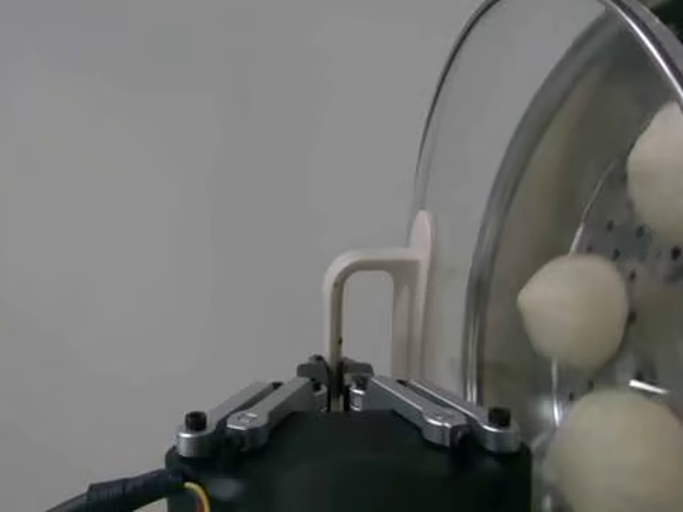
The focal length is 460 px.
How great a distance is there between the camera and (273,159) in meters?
0.51

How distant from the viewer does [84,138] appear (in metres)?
0.49

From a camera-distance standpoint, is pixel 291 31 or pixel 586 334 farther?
pixel 291 31

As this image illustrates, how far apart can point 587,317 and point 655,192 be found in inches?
3.69

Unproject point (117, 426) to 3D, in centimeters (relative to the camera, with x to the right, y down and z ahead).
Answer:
(-27.0, 20.5, 52.7)

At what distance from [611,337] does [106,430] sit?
53.0 cm

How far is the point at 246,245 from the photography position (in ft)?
1.72

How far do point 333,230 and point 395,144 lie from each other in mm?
119

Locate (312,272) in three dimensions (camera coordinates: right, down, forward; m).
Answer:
(-0.035, 0.019, 0.535)

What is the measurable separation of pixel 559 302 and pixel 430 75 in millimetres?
309

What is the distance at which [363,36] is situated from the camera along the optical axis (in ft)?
1.63

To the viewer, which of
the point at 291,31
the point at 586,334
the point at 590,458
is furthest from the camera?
the point at 291,31

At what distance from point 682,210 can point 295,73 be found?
1.275 ft

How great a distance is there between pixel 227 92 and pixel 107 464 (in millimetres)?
454

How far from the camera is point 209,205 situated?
0.51 meters

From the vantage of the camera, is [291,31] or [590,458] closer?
[590,458]

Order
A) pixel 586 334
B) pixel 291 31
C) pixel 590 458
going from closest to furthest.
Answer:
pixel 590 458
pixel 586 334
pixel 291 31

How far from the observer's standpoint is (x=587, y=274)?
0.30 meters

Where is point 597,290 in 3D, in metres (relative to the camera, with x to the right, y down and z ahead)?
(0.156, 0.021, 0.290)

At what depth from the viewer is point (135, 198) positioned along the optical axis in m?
0.50

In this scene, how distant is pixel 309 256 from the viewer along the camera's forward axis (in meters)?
0.53

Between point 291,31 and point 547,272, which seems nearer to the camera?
point 547,272

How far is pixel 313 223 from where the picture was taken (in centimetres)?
52.4
